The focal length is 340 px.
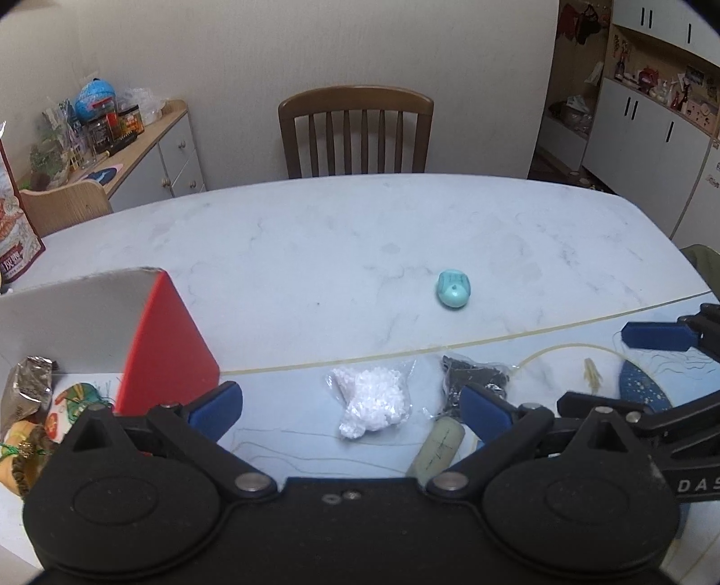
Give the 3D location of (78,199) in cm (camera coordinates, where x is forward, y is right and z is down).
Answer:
(40.6, -46.6, -18.4)

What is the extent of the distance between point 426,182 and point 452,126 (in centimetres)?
77.0

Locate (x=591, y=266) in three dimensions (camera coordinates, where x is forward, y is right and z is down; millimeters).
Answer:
(339, 295, -51)

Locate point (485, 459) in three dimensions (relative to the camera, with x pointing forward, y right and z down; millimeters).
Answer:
(66, 30, 35)

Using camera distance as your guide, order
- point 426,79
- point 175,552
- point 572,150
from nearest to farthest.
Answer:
point 175,552 → point 426,79 → point 572,150

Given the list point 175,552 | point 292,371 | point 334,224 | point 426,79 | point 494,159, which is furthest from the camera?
point 494,159

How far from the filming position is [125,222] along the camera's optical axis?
1.344ft

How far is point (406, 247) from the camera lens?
35.1 centimetres

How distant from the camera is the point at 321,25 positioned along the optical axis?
28.25 inches

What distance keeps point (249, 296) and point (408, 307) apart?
0.481ft

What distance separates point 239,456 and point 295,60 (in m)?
1.023

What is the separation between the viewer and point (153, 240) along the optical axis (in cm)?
37.3

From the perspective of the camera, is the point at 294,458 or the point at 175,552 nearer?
the point at 175,552

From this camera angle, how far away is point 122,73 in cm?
65.7

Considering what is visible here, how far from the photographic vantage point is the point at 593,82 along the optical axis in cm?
155.0

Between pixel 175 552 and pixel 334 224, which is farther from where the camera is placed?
pixel 334 224

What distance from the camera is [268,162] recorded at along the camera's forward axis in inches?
40.48

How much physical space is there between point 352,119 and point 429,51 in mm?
350

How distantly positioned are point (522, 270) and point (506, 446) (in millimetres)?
304

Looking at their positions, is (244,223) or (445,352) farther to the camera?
(244,223)

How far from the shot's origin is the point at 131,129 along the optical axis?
0.641 m

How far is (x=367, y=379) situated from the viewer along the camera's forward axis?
223 millimetres

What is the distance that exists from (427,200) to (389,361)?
0.253 meters
